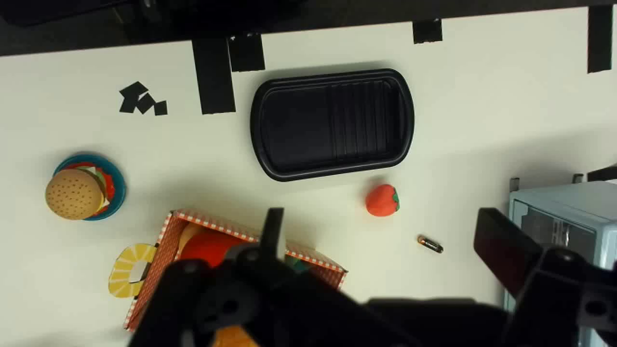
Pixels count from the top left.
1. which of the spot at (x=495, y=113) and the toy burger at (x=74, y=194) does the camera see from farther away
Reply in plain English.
Of the spot at (x=495, y=113) and the toy burger at (x=74, y=194), the more remote from the camera is the spot at (x=495, y=113).
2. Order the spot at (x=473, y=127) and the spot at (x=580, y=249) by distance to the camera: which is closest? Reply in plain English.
Of the two, the spot at (x=473, y=127) and the spot at (x=580, y=249), the one nearest the camera is the spot at (x=580, y=249).
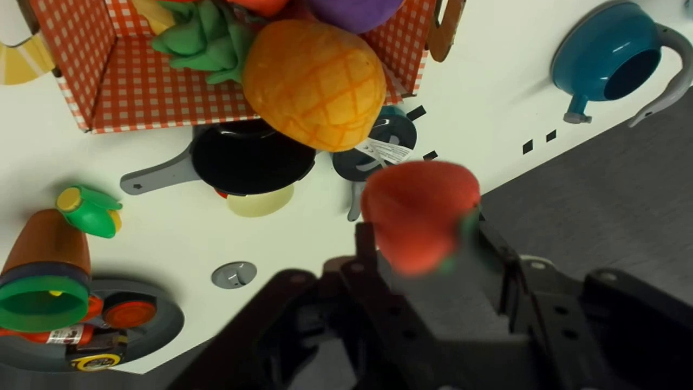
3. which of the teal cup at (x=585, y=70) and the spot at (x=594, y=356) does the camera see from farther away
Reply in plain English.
Of the teal cup at (x=585, y=70) and the spot at (x=594, y=356), the more remote from the camera is the teal cup at (x=585, y=70).
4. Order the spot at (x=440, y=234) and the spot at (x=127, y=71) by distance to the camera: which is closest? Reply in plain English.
Of the two, the spot at (x=440, y=234) and the spot at (x=127, y=71), the one nearest the camera is the spot at (x=440, y=234).
